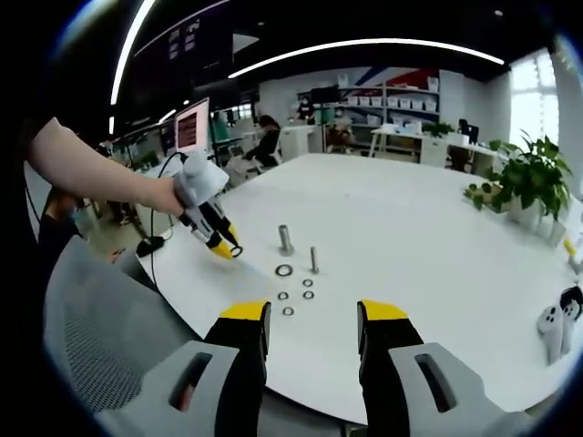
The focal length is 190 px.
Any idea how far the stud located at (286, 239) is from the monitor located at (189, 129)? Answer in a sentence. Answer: The estimated distance from the monitor located at (189, 129) to the stud located at (286, 239) is 75.0 cm.
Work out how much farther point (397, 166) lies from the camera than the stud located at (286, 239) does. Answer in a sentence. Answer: The camera's distance to point (397, 166) is greater than its distance to the stud located at (286, 239) by 55.9 cm.
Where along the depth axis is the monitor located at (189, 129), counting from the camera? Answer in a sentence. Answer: The camera depth at the monitor located at (189, 129) is 71.0 cm.
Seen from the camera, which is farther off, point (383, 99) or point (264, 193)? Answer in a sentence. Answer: Looking at point (383, 99) and point (264, 193), the one further back is point (383, 99).
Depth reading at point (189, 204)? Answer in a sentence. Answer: Point (189, 204) lies at roughly 26.6 cm from the camera.
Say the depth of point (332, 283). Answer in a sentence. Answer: Point (332, 283) lies at roughly 33.5 cm from the camera.
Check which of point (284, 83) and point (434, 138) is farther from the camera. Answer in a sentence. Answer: Of the two, point (284, 83) and point (434, 138), the farther is point (284, 83).
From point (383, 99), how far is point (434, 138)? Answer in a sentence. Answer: The distance of point (383, 99) from point (434, 138) is about 290.4 cm.
